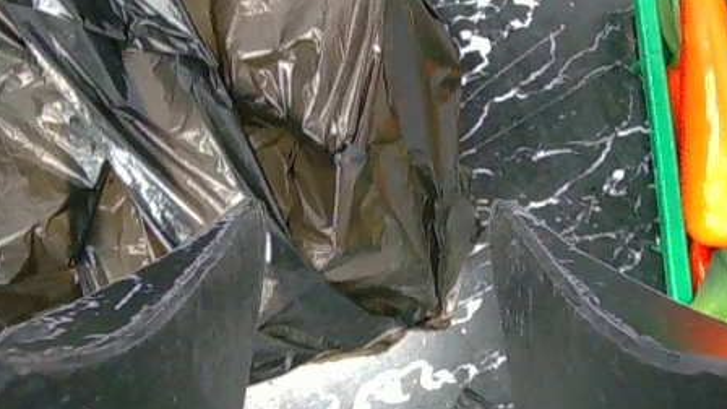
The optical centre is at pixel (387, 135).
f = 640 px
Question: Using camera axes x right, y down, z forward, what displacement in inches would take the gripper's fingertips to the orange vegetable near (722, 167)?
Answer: 7.7, 0.0, 8.6

